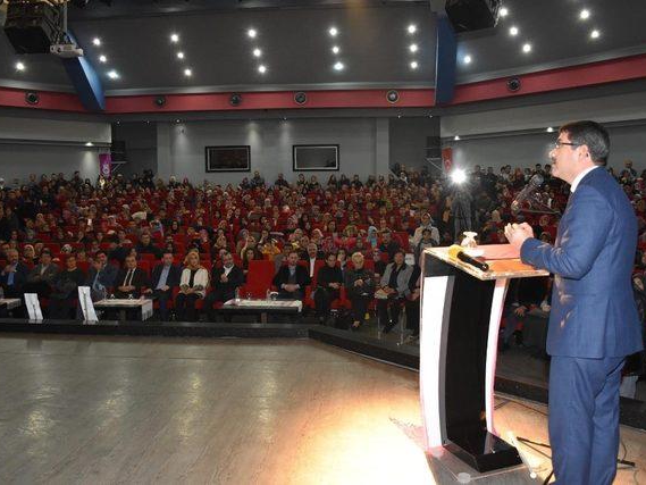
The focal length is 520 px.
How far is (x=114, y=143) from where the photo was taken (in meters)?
20.0

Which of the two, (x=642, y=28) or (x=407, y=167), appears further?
(x=407, y=167)

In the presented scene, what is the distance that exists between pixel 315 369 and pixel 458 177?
9891mm

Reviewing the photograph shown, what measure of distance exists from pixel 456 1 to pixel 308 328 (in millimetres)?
7053

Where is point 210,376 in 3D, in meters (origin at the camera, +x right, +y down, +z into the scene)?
(-0.88, 1.06, 4.12)

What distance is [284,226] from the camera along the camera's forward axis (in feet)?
37.3

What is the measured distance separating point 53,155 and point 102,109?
102 inches

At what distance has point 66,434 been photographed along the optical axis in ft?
10.1

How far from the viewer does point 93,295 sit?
696cm

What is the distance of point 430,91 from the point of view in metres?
16.3

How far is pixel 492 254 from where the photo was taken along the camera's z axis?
2305mm

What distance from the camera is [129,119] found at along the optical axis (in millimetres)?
17892

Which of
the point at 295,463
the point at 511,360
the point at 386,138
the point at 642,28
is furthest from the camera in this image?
the point at 386,138

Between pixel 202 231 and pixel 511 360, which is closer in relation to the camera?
pixel 511 360

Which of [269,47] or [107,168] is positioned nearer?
[269,47]

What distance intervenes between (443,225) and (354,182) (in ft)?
23.4

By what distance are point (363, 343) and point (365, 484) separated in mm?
2119

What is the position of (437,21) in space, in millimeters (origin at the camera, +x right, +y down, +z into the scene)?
(2906, -5605, 13135)

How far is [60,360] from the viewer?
4669 mm

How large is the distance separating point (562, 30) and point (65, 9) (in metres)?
11.3

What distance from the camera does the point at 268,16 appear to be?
45.8ft

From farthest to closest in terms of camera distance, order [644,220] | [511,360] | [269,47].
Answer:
[269,47] → [644,220] → [511,360]

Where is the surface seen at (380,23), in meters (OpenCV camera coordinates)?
(1.54, -5.83, 13.83)
